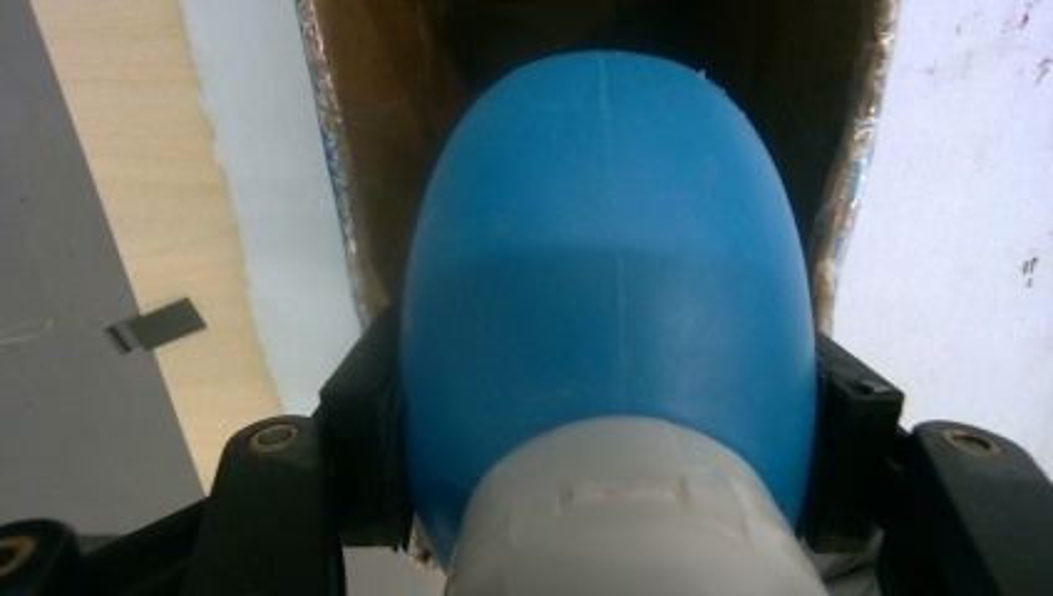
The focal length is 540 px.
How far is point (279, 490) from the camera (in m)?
0.059
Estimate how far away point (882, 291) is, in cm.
28.6
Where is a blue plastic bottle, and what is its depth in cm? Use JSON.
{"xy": [609, 286], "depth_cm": 6.8}
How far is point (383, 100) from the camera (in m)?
0.126
